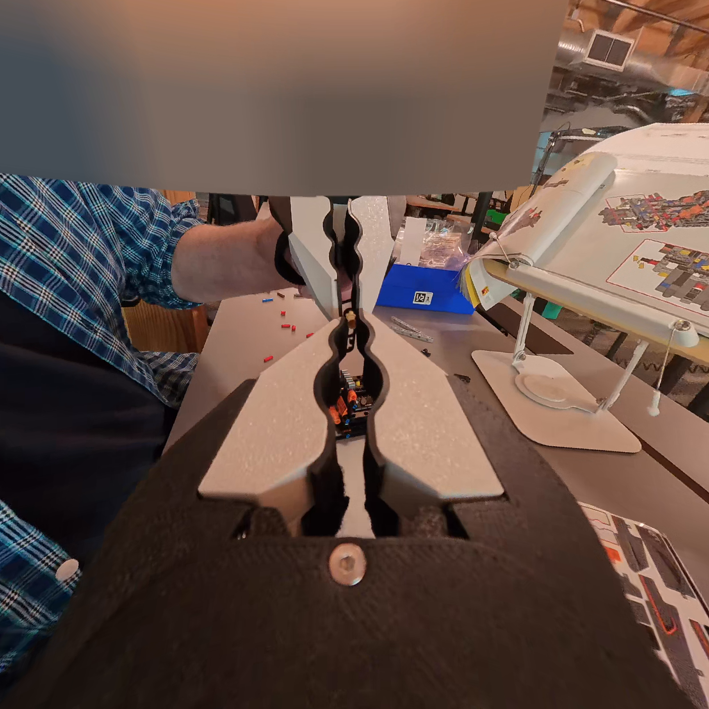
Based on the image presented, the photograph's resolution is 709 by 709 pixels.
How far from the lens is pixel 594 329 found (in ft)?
6.844

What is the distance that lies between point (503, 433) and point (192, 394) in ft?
1.308

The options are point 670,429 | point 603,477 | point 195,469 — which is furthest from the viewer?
point 670,429

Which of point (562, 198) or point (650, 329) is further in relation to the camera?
point (562, 198)

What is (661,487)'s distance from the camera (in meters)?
0.369

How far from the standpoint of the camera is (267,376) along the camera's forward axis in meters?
0.094

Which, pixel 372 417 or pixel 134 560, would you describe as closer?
pixel 134 560

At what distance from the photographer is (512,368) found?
0.547m

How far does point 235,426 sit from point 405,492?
0.141 ft

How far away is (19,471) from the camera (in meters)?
0.197

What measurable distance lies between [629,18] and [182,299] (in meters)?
7.049

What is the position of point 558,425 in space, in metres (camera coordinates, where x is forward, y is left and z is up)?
(0.435, -0.277, -0.096)

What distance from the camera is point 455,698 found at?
3.9 centimetres

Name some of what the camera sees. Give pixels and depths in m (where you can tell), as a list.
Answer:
- partly built lego model (351, 410): 0.371 m
- tan pin (350, 317)
- white stand (552, 401): 0.471 m
- instruction booklet (625, 276): 0.370 m

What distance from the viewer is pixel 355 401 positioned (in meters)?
0.369

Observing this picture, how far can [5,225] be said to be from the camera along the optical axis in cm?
18.8

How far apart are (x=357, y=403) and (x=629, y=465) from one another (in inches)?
13.49

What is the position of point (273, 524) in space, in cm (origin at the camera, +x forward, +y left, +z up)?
(5.8, 1.5, -3.1)
